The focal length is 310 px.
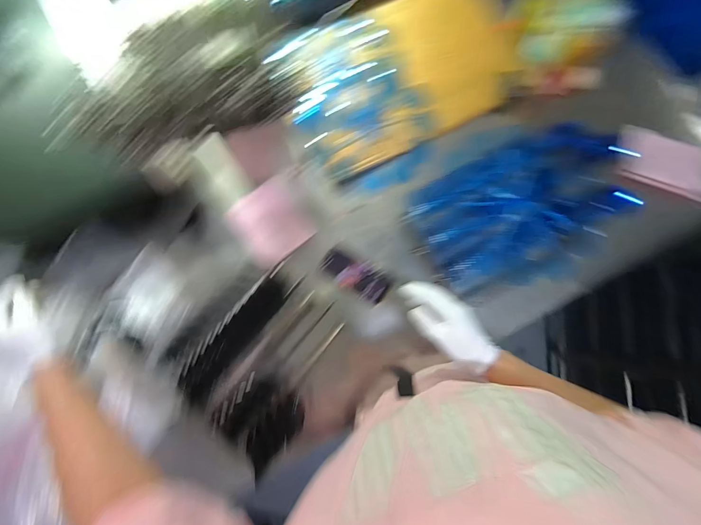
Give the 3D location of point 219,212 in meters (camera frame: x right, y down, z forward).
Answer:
(-0.320, -0.122, 0.750)

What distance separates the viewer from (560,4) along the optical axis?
65.4cm

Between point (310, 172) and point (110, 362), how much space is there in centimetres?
55.4

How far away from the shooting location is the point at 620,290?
1058 mm

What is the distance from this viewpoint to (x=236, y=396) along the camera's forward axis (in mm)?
574

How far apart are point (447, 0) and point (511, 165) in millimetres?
452

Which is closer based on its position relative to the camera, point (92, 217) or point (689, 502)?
point (689, 502)

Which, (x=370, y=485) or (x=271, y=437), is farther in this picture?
(x=271, y=437)

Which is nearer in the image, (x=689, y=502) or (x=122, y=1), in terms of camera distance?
(x=689, y=502)

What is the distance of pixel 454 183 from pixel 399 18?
1.560 ft

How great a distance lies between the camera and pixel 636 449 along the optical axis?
0.255 meters

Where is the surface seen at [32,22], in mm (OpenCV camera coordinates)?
(-612, -463, 591)

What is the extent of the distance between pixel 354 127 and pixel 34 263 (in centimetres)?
75.3

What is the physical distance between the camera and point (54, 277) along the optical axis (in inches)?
25.01

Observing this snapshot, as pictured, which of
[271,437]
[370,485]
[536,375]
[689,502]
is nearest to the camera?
[689,502]

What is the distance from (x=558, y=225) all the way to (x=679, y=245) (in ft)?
1.914

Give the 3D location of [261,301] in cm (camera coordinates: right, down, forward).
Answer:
(-17.9, 7.8, 61.9)

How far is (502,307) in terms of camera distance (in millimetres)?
608

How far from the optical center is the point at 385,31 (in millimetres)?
775

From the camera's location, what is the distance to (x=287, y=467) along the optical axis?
1.880 feet

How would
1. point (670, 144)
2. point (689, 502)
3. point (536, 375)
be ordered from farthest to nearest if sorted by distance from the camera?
point (670, 144), point (536, 375), point (689, 502)

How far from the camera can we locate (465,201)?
2.022 feet

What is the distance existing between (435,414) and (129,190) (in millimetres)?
740
